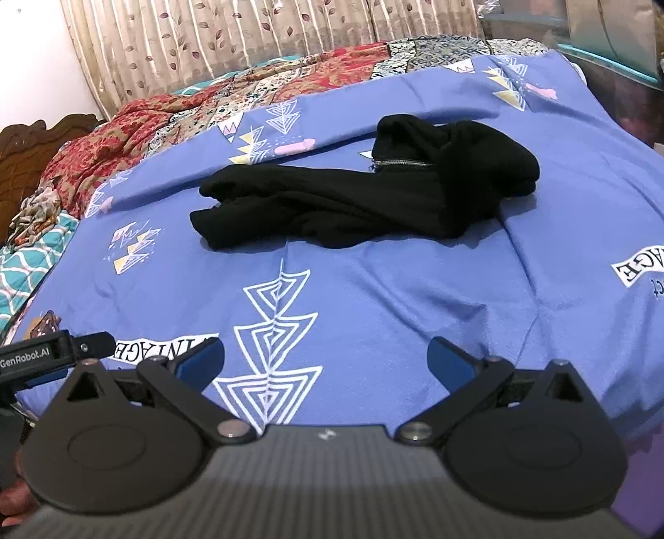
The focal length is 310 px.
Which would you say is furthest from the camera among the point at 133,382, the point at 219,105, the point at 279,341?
the point at 219,105

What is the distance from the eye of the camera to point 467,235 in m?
0.292

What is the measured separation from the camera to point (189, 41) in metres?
1.042

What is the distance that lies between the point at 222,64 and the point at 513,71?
3.917 ft

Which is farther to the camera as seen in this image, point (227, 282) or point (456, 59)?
point (456, 59)

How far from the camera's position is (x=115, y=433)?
0.146 feet

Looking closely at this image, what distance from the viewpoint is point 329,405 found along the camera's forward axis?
8.03 inches

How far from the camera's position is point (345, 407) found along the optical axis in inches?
7.86

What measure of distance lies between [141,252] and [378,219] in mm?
408

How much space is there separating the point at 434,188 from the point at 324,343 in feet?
0.684

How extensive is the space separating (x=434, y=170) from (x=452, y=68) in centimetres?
41.1

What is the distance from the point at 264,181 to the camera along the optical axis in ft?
1.241

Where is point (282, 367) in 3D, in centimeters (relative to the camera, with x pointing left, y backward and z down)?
(3.6, -23.9, 8.6)

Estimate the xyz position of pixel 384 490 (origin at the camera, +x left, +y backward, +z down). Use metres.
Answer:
(-0.009, -0.040, 0.037)

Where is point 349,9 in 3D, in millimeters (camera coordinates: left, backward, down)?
(-96, -991, -1080)

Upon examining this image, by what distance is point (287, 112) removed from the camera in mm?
622

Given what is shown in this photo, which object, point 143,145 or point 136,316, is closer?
point 136,316

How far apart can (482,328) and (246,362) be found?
7.60 inches

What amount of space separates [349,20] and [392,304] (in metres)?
1.333

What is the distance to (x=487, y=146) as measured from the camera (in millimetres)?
255

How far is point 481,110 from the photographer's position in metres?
0.513

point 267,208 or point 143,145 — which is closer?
point 267,208

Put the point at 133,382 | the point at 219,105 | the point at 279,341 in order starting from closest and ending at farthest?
the point at 133,382, the point at 279,341, the point at 219,105
